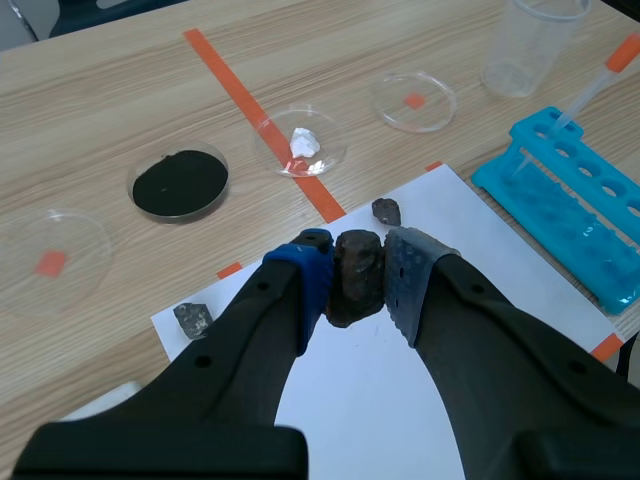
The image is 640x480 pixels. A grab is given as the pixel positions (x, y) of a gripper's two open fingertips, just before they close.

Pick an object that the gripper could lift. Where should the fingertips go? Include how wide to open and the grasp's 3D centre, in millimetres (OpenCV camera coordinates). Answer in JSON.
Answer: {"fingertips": [[269, 148], [339, 146]], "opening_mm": 67, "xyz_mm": [-18, -97, 380]}

